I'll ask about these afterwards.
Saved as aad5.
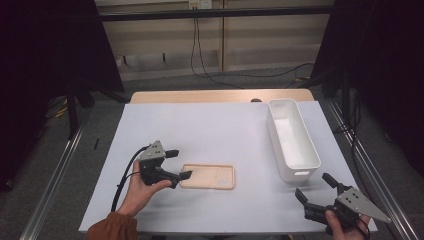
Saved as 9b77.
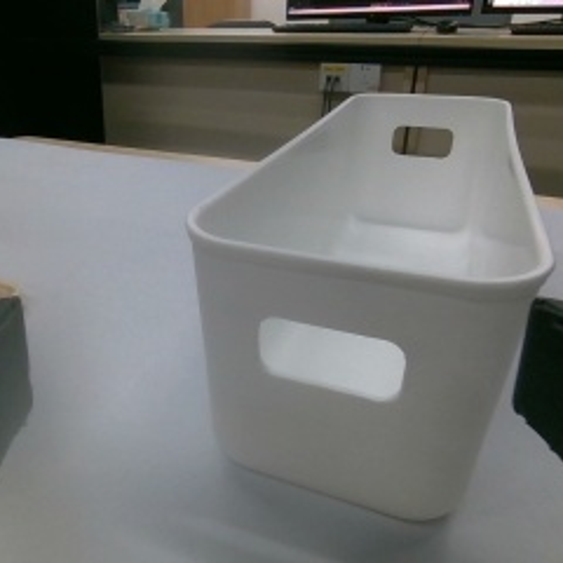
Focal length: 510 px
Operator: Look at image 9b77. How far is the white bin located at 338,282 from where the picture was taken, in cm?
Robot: 12.7 centimetres.
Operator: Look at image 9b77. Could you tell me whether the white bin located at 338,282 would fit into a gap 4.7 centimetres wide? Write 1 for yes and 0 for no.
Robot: 0
